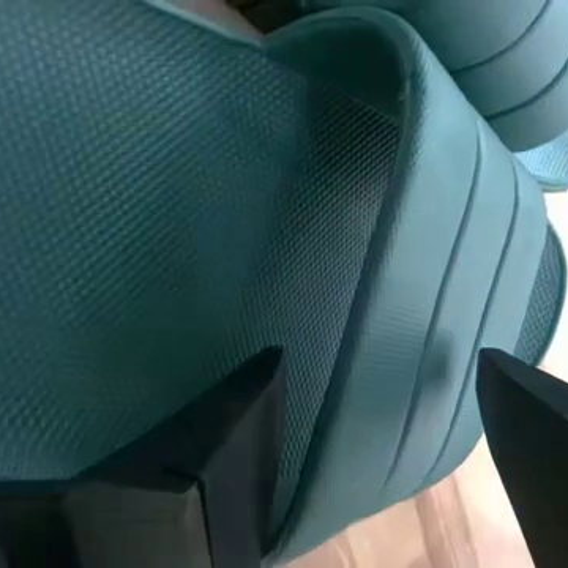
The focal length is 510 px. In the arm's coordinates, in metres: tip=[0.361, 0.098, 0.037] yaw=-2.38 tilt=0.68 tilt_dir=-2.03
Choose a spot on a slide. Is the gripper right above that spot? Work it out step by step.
Slide: pixel (436, 363)
Spot straight below the gripper: (396, 365)
Offset right in the image ~ 0.006 m
Offset up in the image ~ 0.002 m
Image right, in the arm's axes = (cos(yaw), sin(yaw)) = (cos(-2.38), sin(-2.38)) = (-0.724, -0.690)
Image up, in the arm's axes = (-sin(yaw), cos(yaw)) = (0.690, -0.724)
Move = offset right * image right + offset up * image up = 0.006 * (-0.724, -0.690) + 0.002 * (0.690, -0.724) = (-0.003, -0.006) m
Goal = tip + move = (0.361, 0.098) + (-0.003, -0.006) = (0.358, 0.092) m
Distance to move = sqrt((-0.003)**2 + (-0.006)**2) = 0.007 m
Lined up (within 0.02 m)? 0.007 < 0.02, so yes
